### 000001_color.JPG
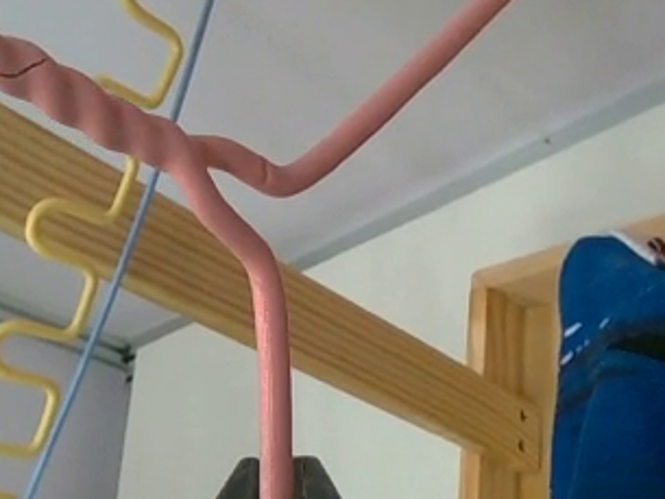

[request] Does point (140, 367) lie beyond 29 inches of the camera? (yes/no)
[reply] Yes
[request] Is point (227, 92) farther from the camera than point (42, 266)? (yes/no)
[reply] No
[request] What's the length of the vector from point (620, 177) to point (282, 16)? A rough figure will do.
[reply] 11 inches
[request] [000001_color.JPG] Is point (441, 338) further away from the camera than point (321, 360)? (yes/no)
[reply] Yes
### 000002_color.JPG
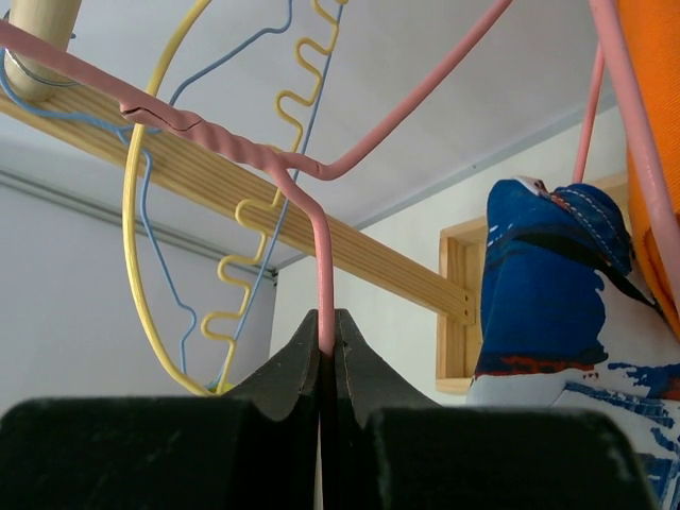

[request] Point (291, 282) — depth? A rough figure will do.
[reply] 40 inches
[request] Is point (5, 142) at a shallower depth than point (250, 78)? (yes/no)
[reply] No
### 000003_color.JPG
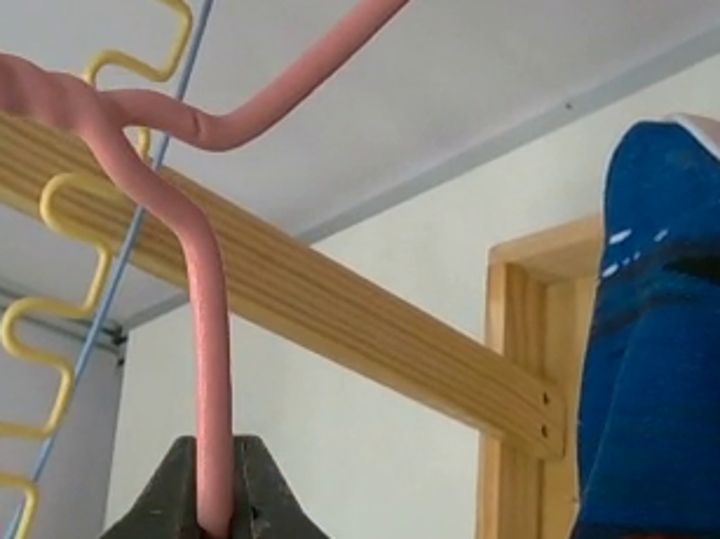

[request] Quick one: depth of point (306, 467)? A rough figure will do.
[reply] 30 inches
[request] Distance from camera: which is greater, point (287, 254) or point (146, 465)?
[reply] Point (146, 465)
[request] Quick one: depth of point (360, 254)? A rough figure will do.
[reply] 32 inches
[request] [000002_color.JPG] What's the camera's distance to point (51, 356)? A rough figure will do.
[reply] 30 inches
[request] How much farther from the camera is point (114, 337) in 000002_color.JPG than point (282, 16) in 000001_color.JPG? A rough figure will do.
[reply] 9 inches
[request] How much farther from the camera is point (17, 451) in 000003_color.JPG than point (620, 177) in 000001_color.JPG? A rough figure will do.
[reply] 13 inches
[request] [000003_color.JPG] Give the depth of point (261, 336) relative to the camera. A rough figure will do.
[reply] 34 inches
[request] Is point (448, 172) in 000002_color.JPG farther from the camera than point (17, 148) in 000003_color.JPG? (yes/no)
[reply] Yes
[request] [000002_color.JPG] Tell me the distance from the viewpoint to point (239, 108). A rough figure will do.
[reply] 25 inches
